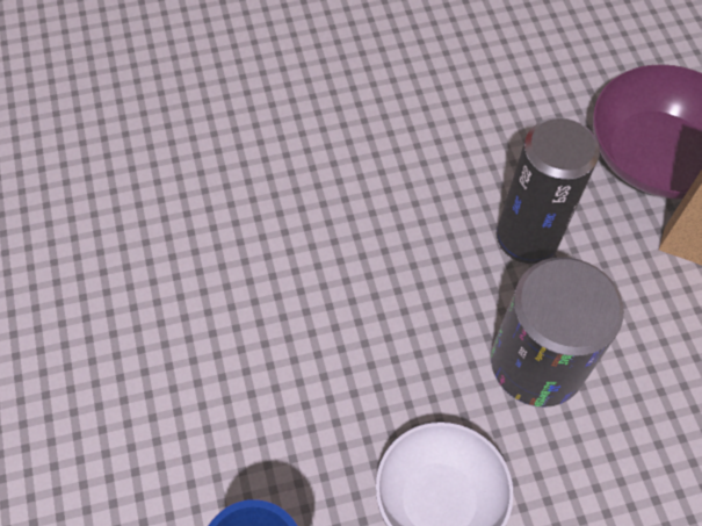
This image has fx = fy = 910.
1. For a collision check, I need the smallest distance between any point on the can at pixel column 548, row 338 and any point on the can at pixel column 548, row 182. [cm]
5
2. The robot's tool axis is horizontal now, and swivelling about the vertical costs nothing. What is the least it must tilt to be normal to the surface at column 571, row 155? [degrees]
90
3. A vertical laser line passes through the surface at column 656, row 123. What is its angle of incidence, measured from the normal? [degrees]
0
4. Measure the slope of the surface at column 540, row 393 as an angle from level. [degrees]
90
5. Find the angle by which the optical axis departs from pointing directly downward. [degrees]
29
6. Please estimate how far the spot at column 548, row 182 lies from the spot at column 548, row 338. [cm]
12
